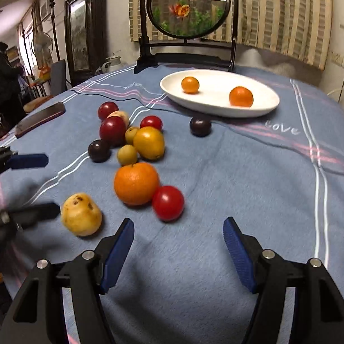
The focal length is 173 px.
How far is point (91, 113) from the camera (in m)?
0.313
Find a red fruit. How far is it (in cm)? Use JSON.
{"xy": [168, 203], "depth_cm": 14.2}
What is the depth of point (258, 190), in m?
0.171
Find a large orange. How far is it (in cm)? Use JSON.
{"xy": [136, 183], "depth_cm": 14.4}
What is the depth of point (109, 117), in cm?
21.7
